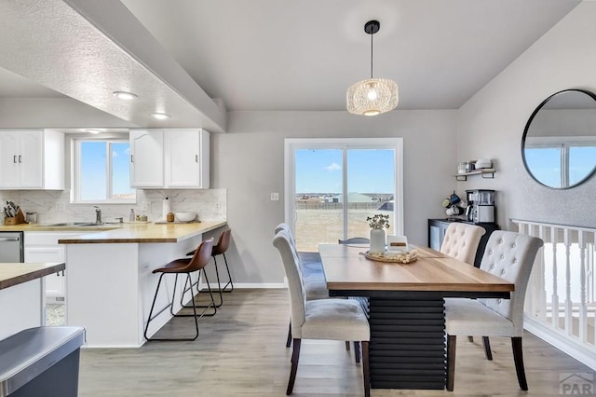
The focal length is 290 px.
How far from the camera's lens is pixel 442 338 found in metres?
1.81

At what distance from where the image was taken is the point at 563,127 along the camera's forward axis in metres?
2.38

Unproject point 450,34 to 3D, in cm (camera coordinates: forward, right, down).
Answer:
(269, 141, -151)

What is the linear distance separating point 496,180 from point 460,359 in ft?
6.40

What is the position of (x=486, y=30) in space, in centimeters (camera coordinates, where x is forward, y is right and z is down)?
(261, 169, -151)

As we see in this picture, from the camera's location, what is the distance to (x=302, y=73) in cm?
324

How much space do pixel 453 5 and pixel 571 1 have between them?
836 mm

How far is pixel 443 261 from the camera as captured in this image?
213 centimetres

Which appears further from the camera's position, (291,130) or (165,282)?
(291,130)

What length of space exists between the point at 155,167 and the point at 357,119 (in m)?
2.71

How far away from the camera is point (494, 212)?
3152mm

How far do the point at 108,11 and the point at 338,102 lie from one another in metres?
2.69

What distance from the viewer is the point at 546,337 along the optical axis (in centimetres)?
251

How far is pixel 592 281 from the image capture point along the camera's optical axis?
2.18 metres

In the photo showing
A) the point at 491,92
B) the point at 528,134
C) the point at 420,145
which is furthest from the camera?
the point at 420,145

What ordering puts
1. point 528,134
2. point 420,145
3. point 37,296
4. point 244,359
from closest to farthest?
1. point 37,296
2. point 244,359
3. point 528,134
4. point 420,145

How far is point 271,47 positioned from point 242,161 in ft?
5.19

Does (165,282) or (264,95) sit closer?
(165,282)

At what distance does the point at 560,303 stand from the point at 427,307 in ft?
5.53

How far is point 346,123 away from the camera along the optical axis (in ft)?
13.1

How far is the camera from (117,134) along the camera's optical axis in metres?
4.03

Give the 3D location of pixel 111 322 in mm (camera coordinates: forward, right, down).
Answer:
(2416, -1550, 1032)

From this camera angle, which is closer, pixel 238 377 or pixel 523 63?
pixel 238 377
